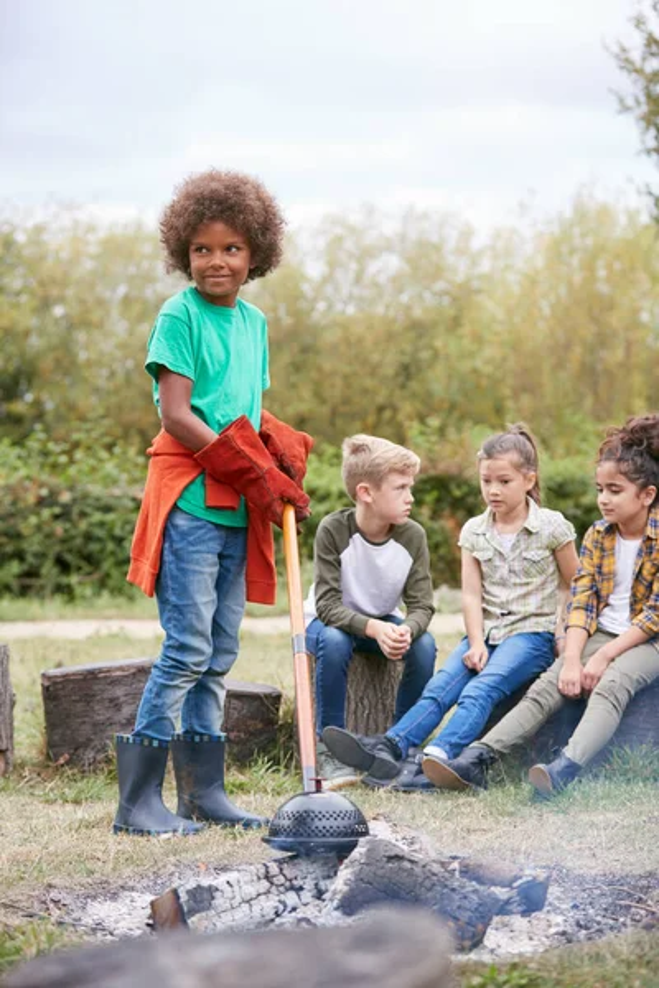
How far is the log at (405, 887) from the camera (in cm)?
261.3
